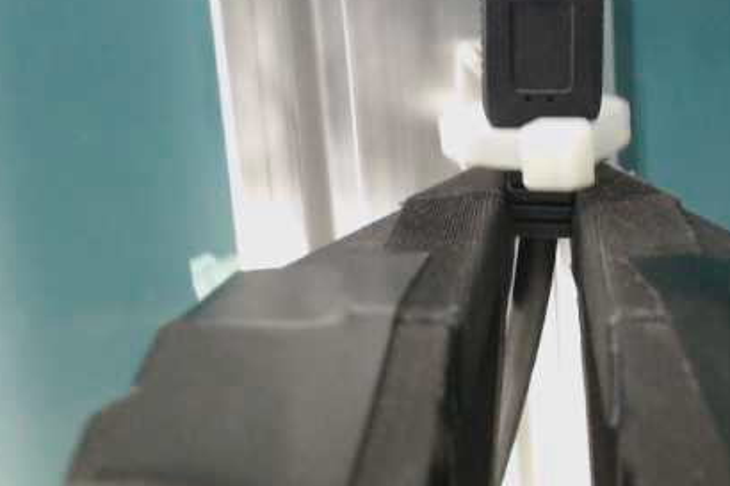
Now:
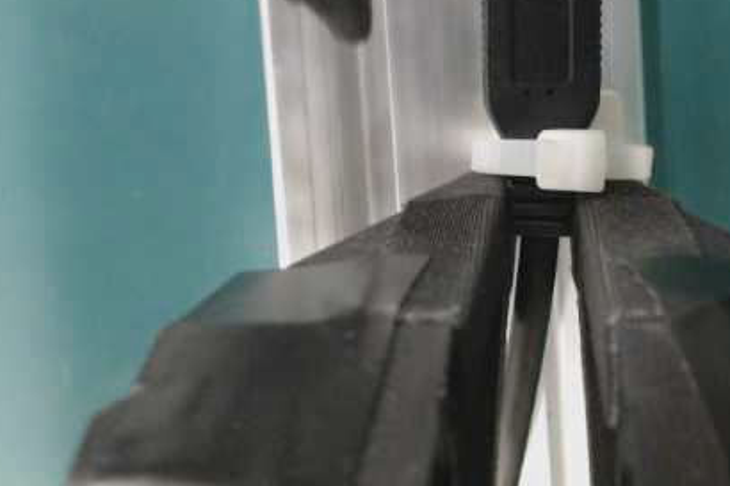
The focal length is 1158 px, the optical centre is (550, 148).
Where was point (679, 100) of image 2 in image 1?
[649, 34]
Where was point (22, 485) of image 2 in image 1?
out of view
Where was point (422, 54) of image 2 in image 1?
out of view
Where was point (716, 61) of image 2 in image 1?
out of view
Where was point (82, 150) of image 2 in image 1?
[25, 92]
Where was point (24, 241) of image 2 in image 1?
out of view
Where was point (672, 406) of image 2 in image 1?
on the gripper
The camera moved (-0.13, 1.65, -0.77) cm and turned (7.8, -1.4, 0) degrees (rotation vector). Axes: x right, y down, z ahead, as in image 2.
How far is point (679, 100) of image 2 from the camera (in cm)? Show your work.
Same point in image 1: (649, 34)
Lens distortion: small
With the camera's turn undone = (649, 34) rotated by (-7.8, 1.4, 0) degrees = (677, 192)
Disparity in y = 192 - 100 = 92 px
Pixels from centre = 192 - 148 = 44 px
Depth = (focal length * move down - pixels from centre * move ahead) / disparity = (1158 * 1.65 - 44 * (-0.77)) / 92 = (1910.7 - (-33.88)) / 92 = 1944.58 / 92 = 21.1 cm
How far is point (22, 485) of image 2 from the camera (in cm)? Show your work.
Same point in image 1: out of view, so can't triangulate
Depth by eye ~ 20.5 cm
